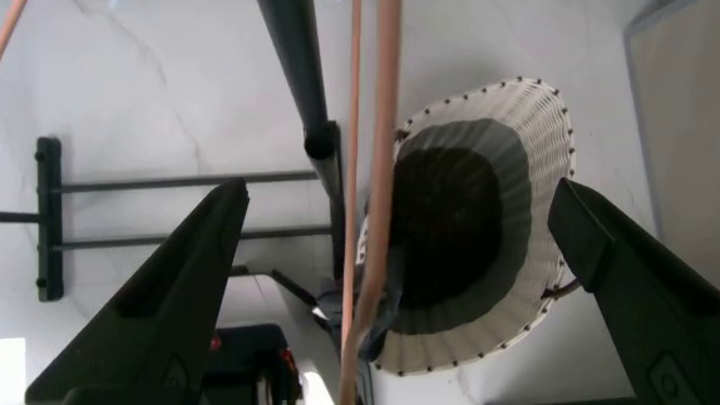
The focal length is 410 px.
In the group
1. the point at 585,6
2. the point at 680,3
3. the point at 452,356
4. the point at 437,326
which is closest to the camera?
the point at 452,356

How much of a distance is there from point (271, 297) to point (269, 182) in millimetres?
373

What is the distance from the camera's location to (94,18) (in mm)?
1050

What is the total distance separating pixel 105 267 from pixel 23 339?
0.258m

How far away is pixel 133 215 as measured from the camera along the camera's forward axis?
103.3 centimetres

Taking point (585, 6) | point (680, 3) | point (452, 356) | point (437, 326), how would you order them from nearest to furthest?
point (452, 356) < point (437, 326) < point (680, 3) < point (585, 6)

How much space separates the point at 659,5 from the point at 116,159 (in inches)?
61.13

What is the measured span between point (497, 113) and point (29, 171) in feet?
3.707

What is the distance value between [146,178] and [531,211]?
0.918 metres

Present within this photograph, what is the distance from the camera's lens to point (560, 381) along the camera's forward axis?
1068mm

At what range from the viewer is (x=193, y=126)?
1.054 metres

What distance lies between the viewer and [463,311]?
0.787 m

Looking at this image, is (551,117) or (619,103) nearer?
(551,117)

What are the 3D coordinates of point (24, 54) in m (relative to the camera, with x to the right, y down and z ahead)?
(-0.857, -0.379, 1.040)

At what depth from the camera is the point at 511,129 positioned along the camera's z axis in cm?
77.7

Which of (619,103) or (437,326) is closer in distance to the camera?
(437,326)

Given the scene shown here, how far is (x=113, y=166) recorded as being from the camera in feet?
3.408

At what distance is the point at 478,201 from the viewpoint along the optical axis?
0.981 m

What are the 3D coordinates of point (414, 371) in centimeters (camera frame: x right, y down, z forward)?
(8.5, 26.1, 62.0)

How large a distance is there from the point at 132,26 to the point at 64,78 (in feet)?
0.710

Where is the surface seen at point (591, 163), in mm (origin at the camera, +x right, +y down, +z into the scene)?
(639, -108, 1093)

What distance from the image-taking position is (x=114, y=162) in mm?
1040

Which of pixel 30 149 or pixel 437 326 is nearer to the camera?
pixel 437 326
